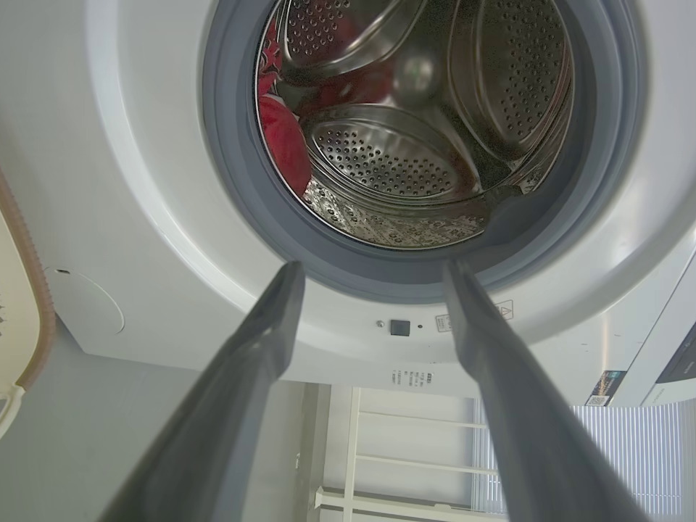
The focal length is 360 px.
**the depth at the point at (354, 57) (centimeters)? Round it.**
Maybe 59 cm.

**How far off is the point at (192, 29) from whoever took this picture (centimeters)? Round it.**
About 27 cm.

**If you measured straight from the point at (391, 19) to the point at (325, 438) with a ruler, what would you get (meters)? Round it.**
roughly 1.92 m

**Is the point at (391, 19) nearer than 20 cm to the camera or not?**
nope

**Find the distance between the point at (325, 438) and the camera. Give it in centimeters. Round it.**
It's 192 cm away.

